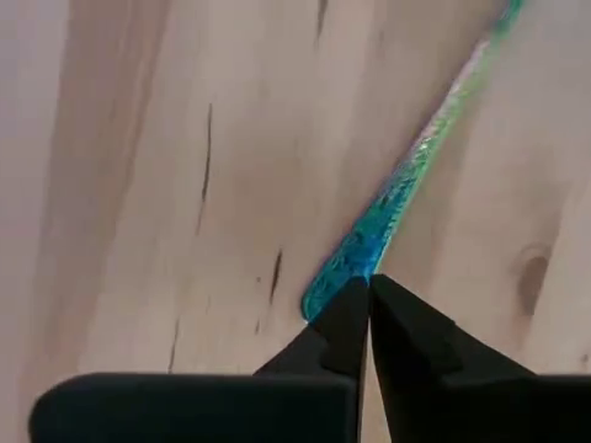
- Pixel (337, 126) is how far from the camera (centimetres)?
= 13
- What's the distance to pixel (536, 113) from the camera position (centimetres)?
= 13
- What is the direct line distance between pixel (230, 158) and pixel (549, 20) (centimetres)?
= 12
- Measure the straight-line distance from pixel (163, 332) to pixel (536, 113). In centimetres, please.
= 15
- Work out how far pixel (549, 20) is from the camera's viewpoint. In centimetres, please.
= 13
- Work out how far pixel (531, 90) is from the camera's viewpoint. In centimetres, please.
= 13
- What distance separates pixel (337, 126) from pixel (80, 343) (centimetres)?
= 11
